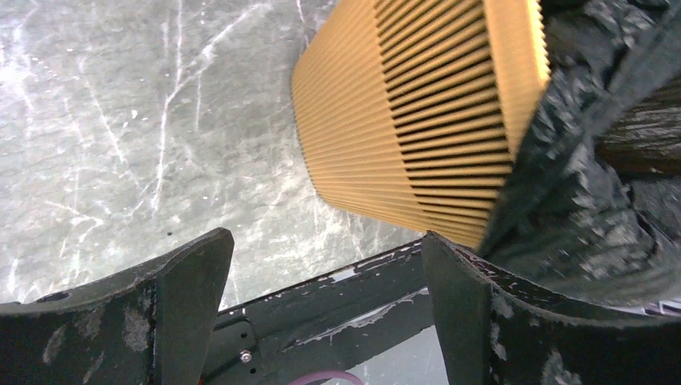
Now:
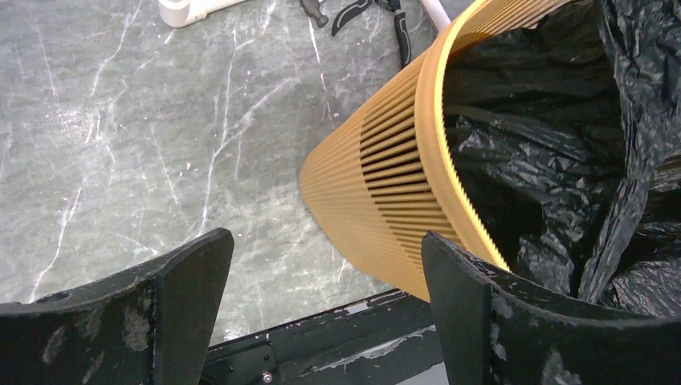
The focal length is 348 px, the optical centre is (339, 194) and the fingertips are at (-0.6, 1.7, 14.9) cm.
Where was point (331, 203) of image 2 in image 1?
[316, 159]
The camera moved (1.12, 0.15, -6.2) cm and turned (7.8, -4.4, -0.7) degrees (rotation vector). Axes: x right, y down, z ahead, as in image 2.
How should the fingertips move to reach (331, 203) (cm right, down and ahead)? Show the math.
In image 1: (316, 159)
Lens distortion: small
Without the rotation = (316, 159) rotated by (-7.8, 4.4, 0.7) degrees = (343, 206)
Parallax in x = 343 - 331 = 12 px
Pixels from centre = 343 - 339 = 4 px
Depth = (focal length × move right - pixels from centre × move ahead) / parallax = (348 × 1.12 - 4 × (-6.2)) / 12 = (389.76 - (-24.8)) / 12 = 414.56 / 12 = 34.5 cm
Right of the camera = (x - centre x) × depth / focal length = (331 - 339) × 34.5 / 348 = -0.8 cm
Down from the camera = (y - centre y) × depth / focal length = (203 - 194) × 34.5 / 348 = 0.9 cm
From the fingertips = (right, down, depth) - fingertips = (-0.8, 0.9, 34.5) - (-0.6, 1.7, 14.9) = (-0.2, -0.8, 19.6) cm
Between the fingers? no
